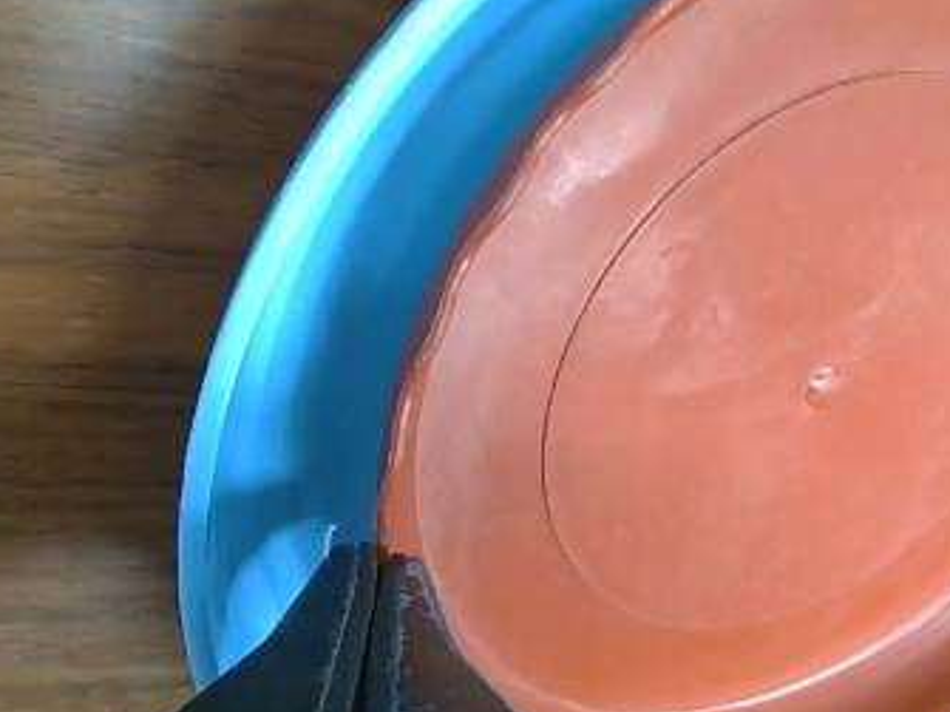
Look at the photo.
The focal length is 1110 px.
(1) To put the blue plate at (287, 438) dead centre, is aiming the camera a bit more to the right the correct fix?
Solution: No.
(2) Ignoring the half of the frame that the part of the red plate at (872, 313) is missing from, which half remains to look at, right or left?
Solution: Right.
